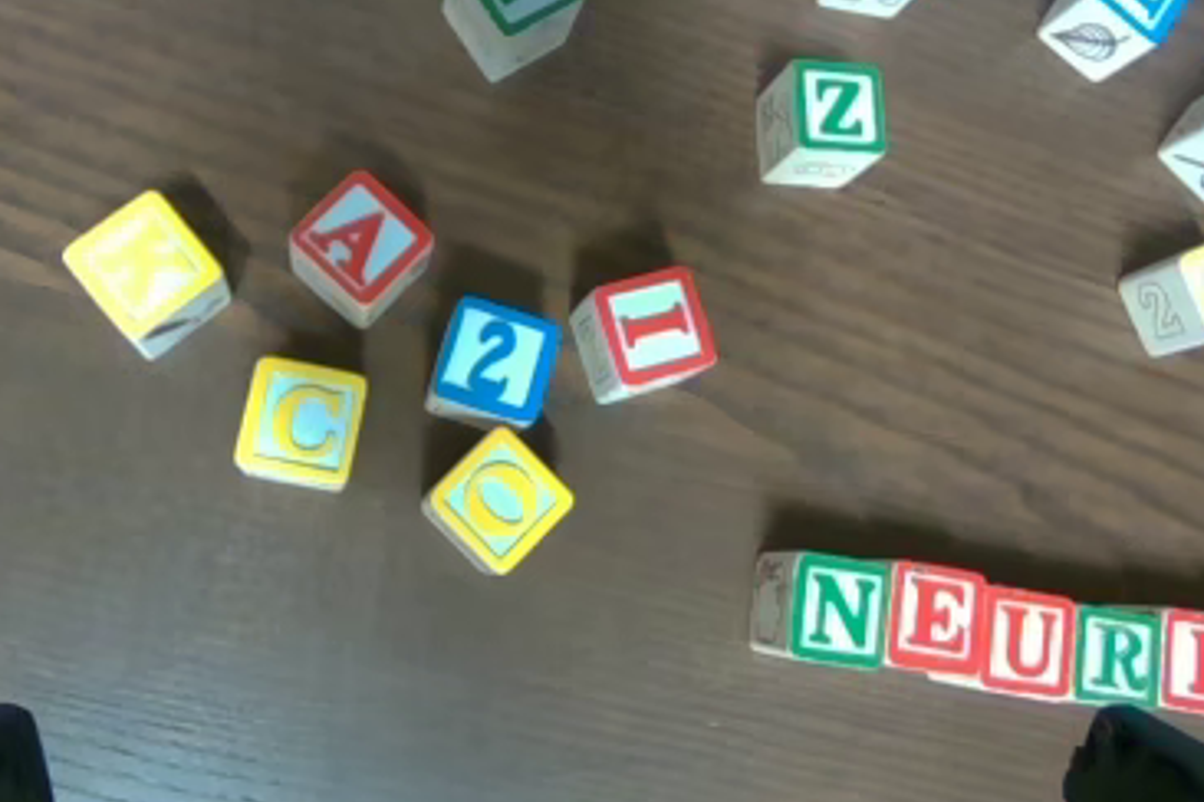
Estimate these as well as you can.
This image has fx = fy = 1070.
Please work out how wide the blue cube located at [491, 363] is. Reply in plain English. roughly 3.2cm
How far off is the blue cube located at [491, 363] from whoever took this picture? Reply in plain English. Its depth is about 29.4cm.
